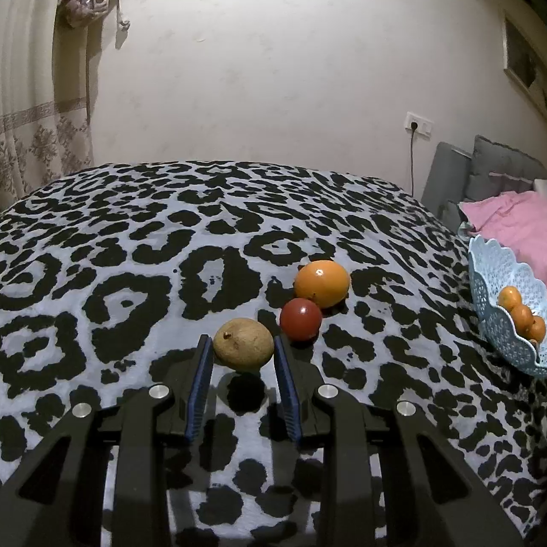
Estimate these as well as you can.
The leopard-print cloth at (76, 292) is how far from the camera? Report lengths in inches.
It's 7.2 inches away.
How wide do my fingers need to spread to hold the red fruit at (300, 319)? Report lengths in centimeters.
Approximately 2.9 centimeters.
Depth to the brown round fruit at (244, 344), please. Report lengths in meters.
0.113 meters.
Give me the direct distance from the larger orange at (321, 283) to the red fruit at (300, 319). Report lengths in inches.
Estimated: 1.4 inches.
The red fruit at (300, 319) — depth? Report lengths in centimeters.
Looks like 16.7 centimeters.
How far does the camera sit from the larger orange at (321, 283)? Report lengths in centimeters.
18.4 centimeters, roughly.
